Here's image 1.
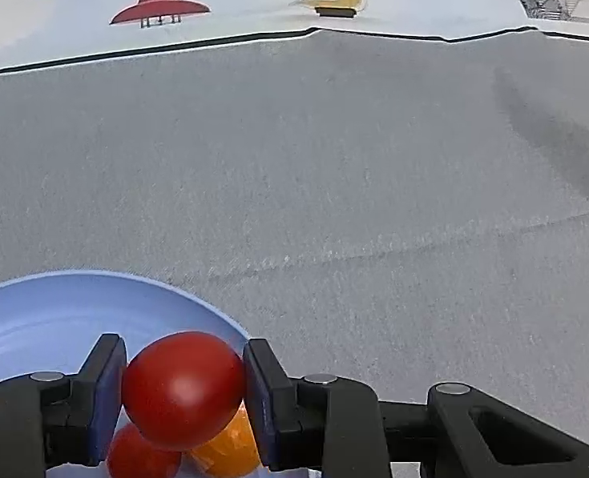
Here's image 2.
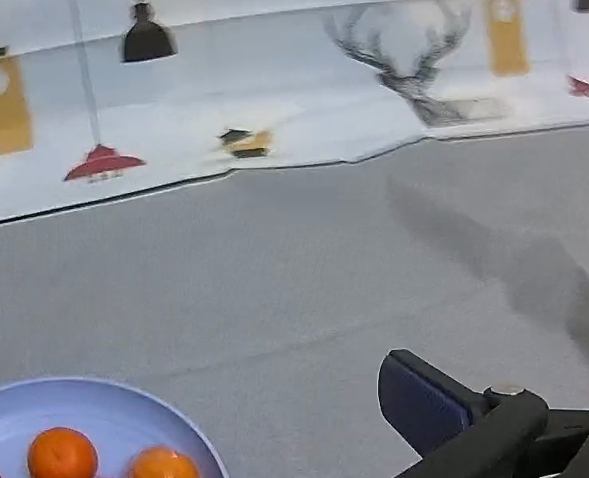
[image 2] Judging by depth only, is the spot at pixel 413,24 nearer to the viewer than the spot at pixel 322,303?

No

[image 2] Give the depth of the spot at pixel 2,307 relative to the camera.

Approximately 422 mm

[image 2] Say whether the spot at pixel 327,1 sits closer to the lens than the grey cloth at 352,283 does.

No

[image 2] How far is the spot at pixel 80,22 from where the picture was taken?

Approximately 573 mm

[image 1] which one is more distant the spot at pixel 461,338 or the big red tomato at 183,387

The spot at pixel 461,338

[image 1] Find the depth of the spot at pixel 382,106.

Approximately 407 mm

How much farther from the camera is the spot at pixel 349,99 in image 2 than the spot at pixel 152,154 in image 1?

316 mm

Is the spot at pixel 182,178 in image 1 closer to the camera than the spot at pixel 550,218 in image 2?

Yes

